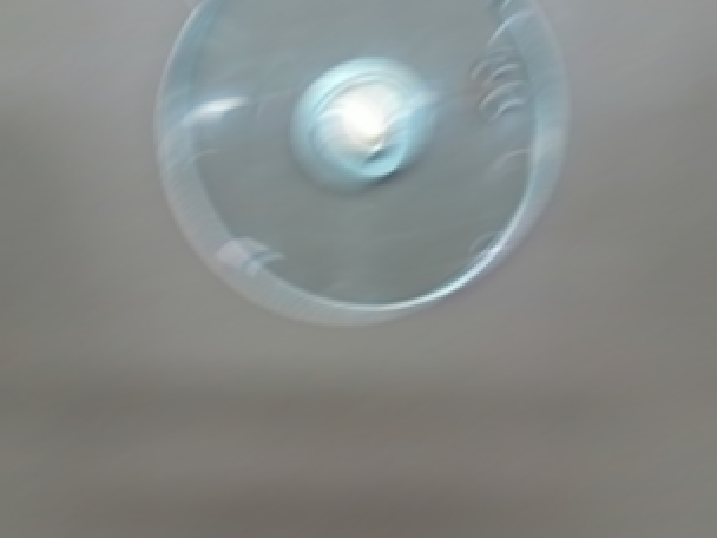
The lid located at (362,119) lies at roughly 0.549 m from the camera.
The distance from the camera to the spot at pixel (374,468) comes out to 0.618 m.
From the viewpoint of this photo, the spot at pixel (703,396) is 0.615 m away.
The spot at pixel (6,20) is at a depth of 0.590 m.
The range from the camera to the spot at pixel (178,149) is 0.597 m.
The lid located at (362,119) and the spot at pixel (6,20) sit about 0.237 m from each other.
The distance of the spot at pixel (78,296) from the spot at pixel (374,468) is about 0.224 m.
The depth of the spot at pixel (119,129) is 0.598 m.
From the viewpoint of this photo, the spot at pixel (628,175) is 0.602 m away.
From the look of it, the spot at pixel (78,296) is 0.607 m from the camera.
